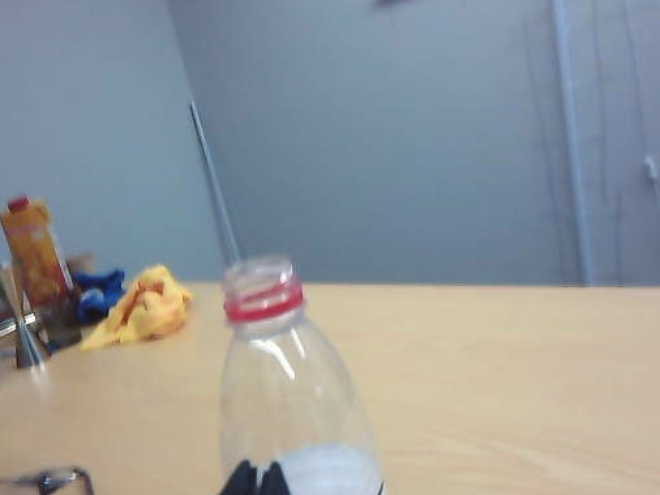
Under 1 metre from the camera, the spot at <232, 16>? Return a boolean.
False
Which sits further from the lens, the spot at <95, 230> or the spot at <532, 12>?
spot at <95, 230>
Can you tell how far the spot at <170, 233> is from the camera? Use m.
2.60
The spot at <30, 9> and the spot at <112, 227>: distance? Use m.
0.83
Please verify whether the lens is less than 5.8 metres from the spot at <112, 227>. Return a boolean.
True
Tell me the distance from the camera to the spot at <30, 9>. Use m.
2.11
